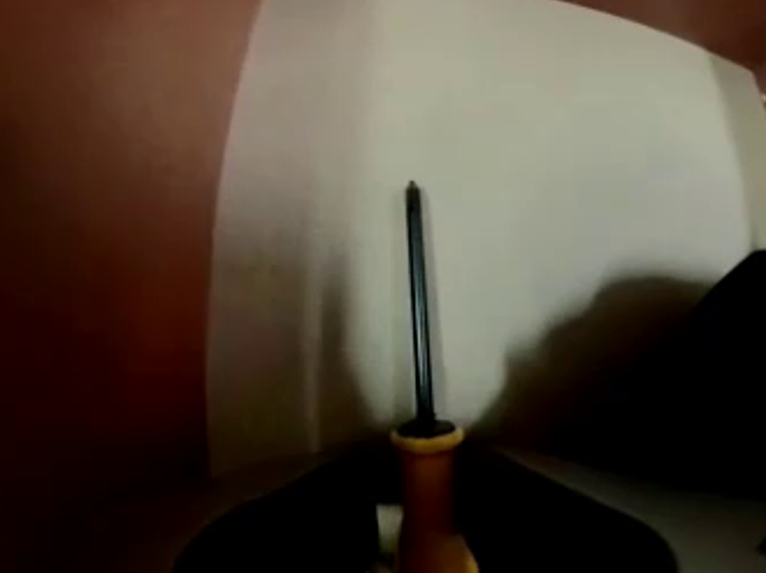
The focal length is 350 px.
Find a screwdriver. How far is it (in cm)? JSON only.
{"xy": [437, 569], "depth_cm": 9.0}
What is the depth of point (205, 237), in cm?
9.7
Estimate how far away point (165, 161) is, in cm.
7.7
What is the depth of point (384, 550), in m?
0.103
